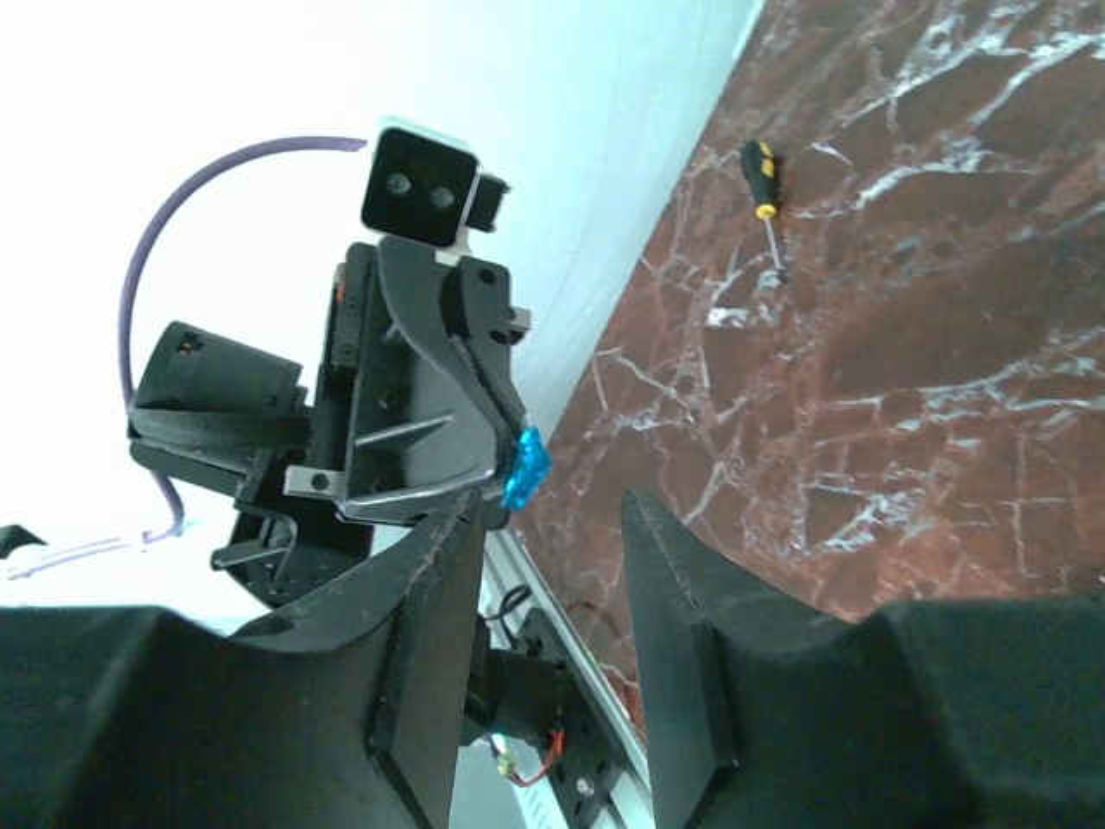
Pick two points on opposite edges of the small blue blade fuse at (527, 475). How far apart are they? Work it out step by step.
Actual size ~ 2.0 cm
Edges: (518, 510), (540, 434)
Size in pixels = sqrt((540 - 518)**2 + (510 - 434)**2) = 79 px
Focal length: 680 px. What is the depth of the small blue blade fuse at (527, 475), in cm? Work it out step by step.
Distance = focal length * actual size / size in pixels = 680 * 2.0 / 79 = 17.2 cm
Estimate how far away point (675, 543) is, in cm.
10.7
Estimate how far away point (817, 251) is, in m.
0.479
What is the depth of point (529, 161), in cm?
66.2
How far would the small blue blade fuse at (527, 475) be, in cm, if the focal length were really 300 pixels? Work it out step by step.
Distance = focal length * actual size / size in pixels = 300 * 2.0 / 79 = 7.6 cm
